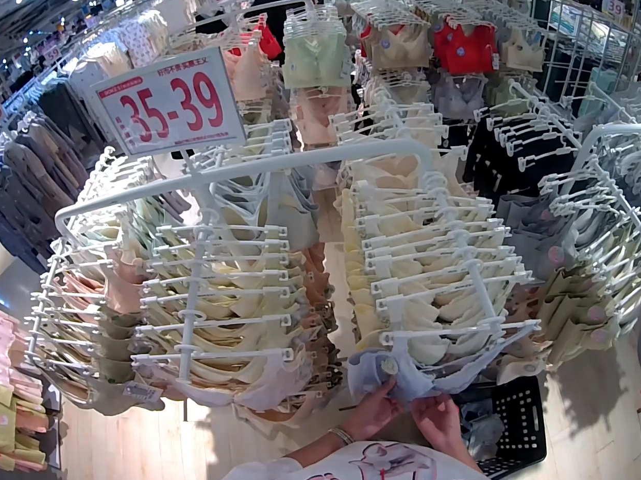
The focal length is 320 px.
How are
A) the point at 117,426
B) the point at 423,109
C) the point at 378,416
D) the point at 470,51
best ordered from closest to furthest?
1. the point at 378,416
2. the point at 423,109
3. the point at 470,51
4. the point at 117,426

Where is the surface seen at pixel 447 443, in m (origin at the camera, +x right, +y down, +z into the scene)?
(0.242, 0.397, 0.483)

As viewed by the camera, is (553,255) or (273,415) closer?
(553,255)

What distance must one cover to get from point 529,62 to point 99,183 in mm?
1995

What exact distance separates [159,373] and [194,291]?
0.180m

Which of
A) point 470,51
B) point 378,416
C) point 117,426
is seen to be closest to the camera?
point 378,416

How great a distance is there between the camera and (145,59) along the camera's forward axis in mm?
2963

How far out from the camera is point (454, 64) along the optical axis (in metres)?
1.269

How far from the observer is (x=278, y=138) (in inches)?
27.60

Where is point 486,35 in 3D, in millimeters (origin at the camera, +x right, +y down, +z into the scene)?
(836, -1022, 1189)

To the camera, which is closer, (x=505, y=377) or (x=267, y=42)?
(x=505, y=377)

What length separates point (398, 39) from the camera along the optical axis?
4.004 feet

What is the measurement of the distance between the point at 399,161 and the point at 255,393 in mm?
637

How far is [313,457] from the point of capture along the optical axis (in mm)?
450

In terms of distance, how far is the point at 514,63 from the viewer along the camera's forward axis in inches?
50.14

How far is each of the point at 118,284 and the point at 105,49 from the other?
116.51 inches

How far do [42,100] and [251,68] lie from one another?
93.35 inches

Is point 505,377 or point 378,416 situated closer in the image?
point 378,416

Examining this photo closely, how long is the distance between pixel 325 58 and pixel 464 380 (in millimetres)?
1245

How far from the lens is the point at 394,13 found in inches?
46.86

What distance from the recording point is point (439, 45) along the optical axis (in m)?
1.303

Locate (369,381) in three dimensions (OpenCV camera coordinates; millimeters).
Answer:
(92, 268, 552)

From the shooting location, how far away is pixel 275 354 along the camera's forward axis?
0.429m
